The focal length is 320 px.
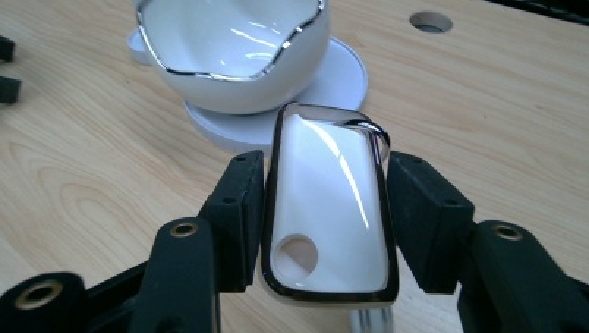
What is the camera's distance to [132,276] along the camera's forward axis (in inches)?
2.72

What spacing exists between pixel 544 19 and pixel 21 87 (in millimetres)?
573

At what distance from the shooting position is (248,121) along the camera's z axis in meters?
0.257

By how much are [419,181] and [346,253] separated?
2.8cm

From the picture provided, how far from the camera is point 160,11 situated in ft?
0.793

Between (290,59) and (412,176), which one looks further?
(290,59)

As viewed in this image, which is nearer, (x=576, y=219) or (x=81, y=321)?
(x=81, y=321)

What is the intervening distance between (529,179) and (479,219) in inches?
2.33

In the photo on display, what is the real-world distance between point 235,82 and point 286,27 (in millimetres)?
102

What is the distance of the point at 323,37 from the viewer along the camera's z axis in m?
0.218

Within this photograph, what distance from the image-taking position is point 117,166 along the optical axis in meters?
0.251

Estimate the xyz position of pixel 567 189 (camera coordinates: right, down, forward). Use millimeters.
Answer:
(201, 17, 229)

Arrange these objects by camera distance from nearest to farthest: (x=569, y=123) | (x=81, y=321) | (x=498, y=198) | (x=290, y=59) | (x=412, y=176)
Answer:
(x=81, y=321) → (x=412, y=176) → (x=290, y=59) → (x=498, y=198) → (x=569, y=123)

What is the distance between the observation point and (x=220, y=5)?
0.914ft

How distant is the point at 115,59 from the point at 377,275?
14.07 inches

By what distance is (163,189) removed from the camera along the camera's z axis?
0.237 m

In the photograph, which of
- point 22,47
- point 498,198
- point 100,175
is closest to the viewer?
point 498,198

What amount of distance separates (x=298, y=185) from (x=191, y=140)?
0.623ft

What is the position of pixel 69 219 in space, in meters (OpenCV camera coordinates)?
(-0.157, 0.037, 0.224)

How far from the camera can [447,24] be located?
37.6 cm

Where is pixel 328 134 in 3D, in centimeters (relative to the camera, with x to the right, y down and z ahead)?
(1.3, -1.2, 11.7)

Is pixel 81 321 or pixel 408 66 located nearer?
pixel 81 321

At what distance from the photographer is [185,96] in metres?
0.225
